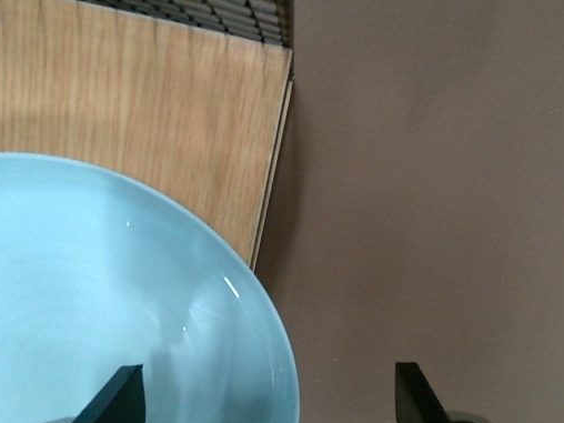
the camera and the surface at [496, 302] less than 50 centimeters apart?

yes

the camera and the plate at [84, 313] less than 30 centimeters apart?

yes

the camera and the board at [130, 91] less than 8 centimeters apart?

no

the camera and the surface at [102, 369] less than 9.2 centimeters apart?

no

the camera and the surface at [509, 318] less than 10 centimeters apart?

no

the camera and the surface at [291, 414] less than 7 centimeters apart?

no

